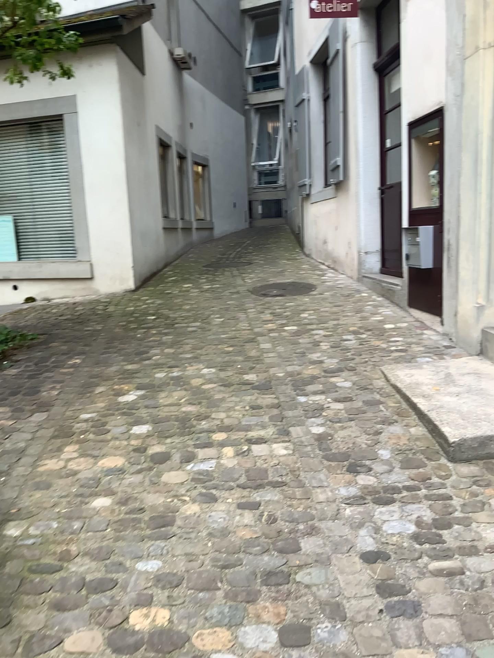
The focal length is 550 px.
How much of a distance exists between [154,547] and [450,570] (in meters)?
1.03

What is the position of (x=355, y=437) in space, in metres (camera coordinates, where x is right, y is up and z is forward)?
(0.54, -0.57, 2.72)

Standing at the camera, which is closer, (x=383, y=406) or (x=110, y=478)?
(x=110, y=478)

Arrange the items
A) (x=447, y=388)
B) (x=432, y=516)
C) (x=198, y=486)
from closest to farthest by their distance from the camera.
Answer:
1. (x=432, y=516)
2. (x=198, y=486)
3. (x=447, y=388)

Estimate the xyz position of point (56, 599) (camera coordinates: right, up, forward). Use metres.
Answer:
(-0.62, -0.90, 1.79)

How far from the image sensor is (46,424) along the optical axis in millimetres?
3027

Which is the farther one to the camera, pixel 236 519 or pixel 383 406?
pixel 383 406

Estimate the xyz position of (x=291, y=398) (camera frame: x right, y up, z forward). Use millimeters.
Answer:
(259, -444, 3180)

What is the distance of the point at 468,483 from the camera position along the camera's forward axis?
2.29 meters

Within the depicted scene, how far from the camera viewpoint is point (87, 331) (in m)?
4.75

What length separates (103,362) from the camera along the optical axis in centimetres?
397

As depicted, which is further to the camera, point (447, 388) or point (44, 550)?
point (447, 388)

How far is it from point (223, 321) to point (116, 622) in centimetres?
329

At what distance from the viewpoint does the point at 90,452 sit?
268 centimetres

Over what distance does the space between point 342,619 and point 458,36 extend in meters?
3.45

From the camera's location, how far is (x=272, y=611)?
5.66 ft

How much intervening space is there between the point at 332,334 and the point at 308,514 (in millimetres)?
2238

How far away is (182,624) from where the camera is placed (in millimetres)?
1679

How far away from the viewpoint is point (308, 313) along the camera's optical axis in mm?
4902

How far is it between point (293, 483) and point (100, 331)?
2830mm

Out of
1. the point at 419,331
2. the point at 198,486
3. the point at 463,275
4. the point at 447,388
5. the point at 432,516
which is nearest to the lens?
the point at 432,516

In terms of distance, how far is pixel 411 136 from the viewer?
4.47 m

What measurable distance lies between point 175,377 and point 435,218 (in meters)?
2.50
